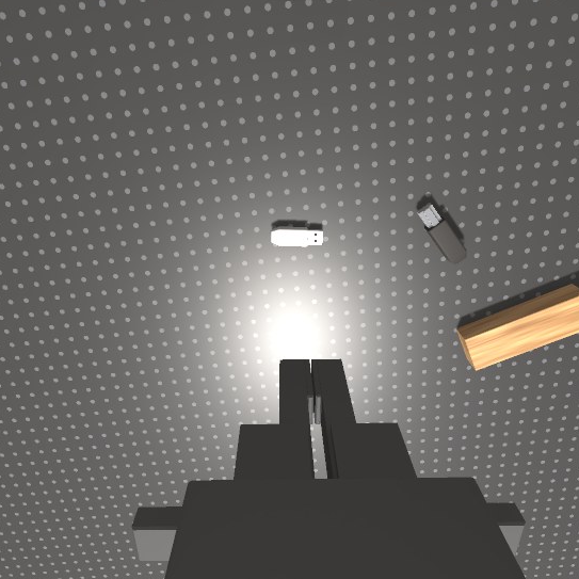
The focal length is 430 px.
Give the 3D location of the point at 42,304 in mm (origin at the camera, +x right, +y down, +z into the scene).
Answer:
(-212, 13, 367)

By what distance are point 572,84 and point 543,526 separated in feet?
1.471

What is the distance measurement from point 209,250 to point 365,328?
5.94 inches

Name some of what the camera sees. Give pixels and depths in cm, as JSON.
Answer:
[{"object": "plug", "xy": [443, 235], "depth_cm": 33.3}, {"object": "block", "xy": [524, 326], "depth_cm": 35.7}, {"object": "USB stick", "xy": [296, 237], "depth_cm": 33.7}]

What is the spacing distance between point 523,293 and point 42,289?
1.339 ft

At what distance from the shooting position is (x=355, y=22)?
0.289 metres

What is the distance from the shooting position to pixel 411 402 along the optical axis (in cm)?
41.1

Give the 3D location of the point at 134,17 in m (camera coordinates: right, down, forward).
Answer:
(-0.104, -0.182, 0.286)

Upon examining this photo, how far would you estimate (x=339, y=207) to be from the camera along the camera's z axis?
13.29 inches

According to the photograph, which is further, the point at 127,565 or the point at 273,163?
the point at 127,565

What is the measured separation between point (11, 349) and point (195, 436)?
0.186m

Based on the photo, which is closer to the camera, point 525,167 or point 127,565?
point 525,167

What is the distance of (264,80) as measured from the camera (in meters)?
0.302

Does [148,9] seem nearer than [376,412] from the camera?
Yes

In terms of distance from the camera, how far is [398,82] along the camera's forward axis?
0.304 m

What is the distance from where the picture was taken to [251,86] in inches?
11.95

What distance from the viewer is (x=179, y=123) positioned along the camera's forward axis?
31.2 centimetres

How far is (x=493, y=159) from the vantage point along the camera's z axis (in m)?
0.325
